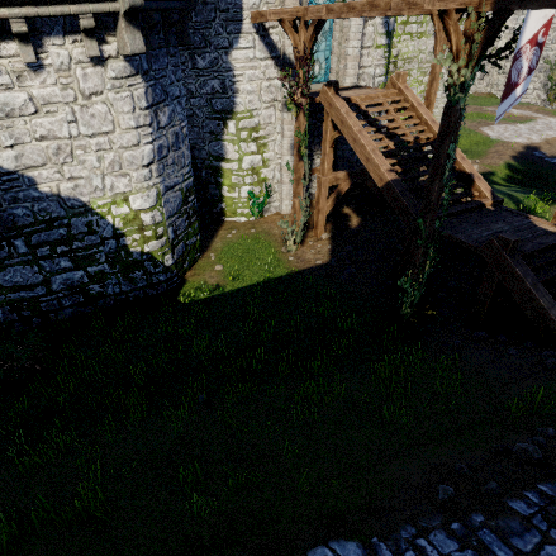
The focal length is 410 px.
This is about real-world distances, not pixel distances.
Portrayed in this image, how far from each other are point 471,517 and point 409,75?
2403 cm

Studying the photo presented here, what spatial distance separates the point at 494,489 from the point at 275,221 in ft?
51.3

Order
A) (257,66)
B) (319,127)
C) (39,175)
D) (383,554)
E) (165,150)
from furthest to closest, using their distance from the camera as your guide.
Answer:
(319,127) > (257,66) > (165,150) > (39,175) > (383,554)

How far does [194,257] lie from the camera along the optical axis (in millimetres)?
15995

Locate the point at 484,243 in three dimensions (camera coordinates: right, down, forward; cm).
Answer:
(516, -79, 1127)

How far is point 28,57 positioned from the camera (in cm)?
960

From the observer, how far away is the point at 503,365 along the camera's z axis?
9658mm

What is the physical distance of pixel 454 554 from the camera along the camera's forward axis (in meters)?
4.37

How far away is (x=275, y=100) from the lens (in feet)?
58.5

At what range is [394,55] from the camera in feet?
76.0

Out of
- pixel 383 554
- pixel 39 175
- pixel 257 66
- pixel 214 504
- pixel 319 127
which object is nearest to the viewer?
pixel 383 554

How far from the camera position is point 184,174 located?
14.4 meters

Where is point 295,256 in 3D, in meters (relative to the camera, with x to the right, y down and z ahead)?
(0.58, -0.79, 16.62)

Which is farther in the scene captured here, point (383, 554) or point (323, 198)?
point (323, 198)

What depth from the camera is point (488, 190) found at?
1454 centimetres

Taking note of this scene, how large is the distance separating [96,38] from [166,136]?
3174 millimetres

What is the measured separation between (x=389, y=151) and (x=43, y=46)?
34.6 feet

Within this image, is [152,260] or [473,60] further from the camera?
[152,260]

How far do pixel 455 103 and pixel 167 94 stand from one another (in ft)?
26.4

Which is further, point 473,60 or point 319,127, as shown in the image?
point 319,127

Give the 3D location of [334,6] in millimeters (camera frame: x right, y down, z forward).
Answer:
(1394, -7205, 12174)

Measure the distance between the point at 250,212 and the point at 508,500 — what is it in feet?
53.2

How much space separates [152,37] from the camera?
11.5 m
